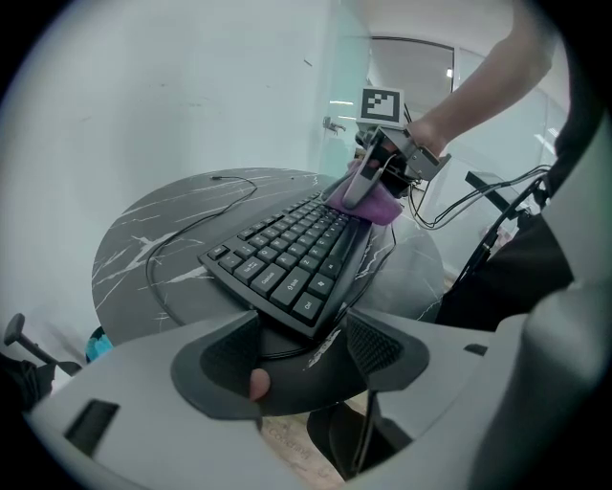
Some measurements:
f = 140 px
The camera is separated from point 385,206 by 0.208 m.
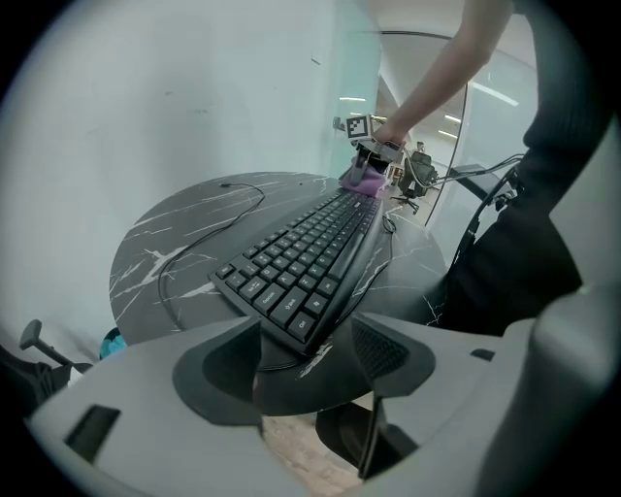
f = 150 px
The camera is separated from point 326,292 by 0.143 m.
